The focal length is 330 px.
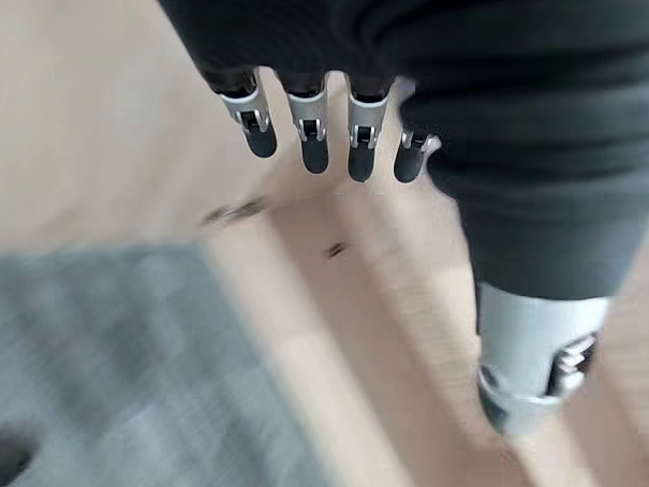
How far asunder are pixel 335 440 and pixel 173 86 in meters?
0.64

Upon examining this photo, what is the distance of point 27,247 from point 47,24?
370mm

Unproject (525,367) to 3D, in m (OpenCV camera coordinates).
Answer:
(0.048, 0.030, 0.079)

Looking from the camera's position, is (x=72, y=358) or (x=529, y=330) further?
(x=72, y=358)

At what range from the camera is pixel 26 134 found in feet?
0.99

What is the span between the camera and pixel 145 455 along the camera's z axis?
0.53m

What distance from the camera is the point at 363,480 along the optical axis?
25.32 inches

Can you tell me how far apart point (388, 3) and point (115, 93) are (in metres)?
0.32

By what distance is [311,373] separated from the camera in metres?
0.67

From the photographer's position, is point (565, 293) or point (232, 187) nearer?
point (565, 293)

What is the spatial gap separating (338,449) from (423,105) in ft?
2.37

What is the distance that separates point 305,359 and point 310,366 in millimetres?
18

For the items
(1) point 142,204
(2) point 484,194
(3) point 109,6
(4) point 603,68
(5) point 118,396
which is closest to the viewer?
(4) point 603,68

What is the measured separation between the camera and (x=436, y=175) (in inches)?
2.84

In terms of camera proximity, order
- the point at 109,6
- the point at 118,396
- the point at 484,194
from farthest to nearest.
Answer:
the point at 118,396
the point at 109,6
the point at 484,194

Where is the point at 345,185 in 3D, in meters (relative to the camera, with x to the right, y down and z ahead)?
(0.053, -0.144, 0.836)

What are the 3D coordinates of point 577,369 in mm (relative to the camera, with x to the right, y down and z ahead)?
(61, 31, 78)

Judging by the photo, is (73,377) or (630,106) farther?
(73,377)

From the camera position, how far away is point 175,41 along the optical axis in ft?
0.88

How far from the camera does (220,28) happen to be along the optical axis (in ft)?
0.23

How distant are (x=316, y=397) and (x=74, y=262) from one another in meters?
0.49

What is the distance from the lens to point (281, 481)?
2.051 feet

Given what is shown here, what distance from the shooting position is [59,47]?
0.812 feet
